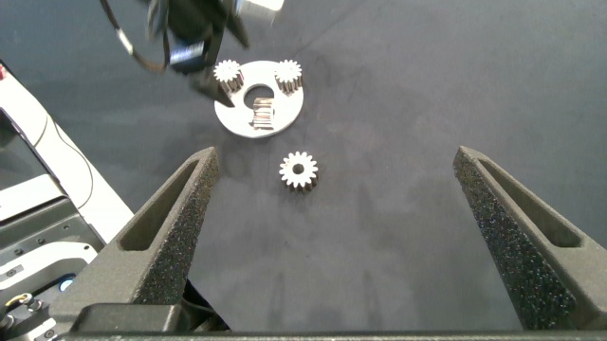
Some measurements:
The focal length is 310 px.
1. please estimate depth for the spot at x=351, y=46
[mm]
505 mm.
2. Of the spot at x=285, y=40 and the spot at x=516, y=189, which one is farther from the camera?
The spot at x=285, y=40.
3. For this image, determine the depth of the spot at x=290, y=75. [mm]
447 mm.
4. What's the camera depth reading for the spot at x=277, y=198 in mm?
421 mm.
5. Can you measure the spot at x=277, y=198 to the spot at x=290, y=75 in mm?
179 mm.
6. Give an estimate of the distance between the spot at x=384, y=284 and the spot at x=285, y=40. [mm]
411 mm.
